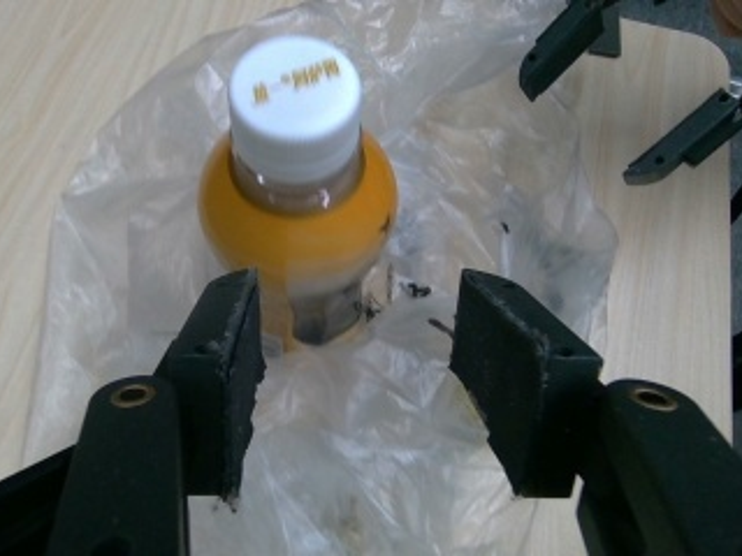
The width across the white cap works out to 2.7 cm.
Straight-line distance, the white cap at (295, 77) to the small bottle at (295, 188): 2.5 cm.
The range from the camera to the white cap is 11.0 cm.
